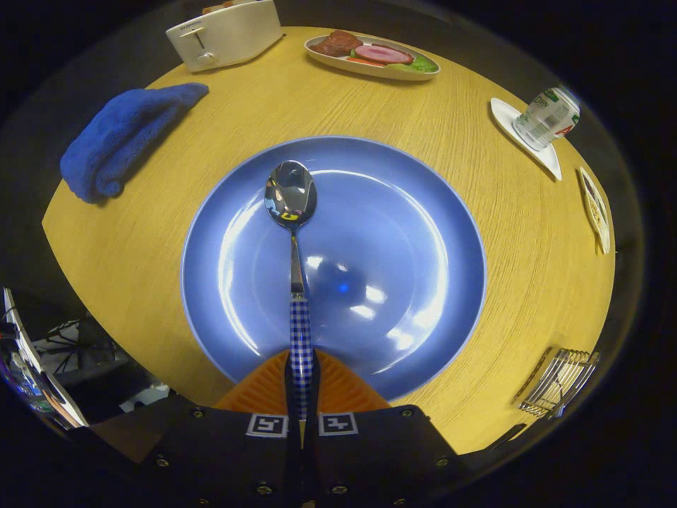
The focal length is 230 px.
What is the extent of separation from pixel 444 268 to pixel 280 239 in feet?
0.404

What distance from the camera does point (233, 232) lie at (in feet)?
0.492

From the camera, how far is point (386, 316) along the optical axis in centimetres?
15.6

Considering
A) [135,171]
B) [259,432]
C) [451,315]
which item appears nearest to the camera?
[259,432]

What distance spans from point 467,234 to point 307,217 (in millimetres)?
119

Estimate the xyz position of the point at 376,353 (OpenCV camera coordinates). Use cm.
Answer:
(2.9, 8.1, 15.0)

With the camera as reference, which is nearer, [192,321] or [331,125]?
[192,321]

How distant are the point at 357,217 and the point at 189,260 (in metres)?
0.121

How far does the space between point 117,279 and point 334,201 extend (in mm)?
227

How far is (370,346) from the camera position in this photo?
5.93 inches

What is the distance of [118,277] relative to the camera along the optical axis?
150 mm

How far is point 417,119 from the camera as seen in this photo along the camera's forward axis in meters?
0.202

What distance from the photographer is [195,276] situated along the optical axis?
5.14 inches

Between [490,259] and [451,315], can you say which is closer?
[451,315]

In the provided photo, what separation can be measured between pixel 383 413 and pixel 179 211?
0.219 meters

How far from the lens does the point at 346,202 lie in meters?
0.166

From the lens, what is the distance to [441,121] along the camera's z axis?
8.06 inches

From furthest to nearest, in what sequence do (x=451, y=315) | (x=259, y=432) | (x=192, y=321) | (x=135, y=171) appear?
(x=135, y=171), (x=451, y=315), (x=192, y=321), (x=259, y=432)

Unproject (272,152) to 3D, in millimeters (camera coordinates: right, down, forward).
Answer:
(-43, -81, 141)

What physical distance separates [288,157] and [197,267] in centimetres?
10.7

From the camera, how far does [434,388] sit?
0.151m

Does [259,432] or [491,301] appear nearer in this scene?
[259,432]

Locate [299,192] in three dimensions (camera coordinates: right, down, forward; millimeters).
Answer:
(-26, -48, 151)
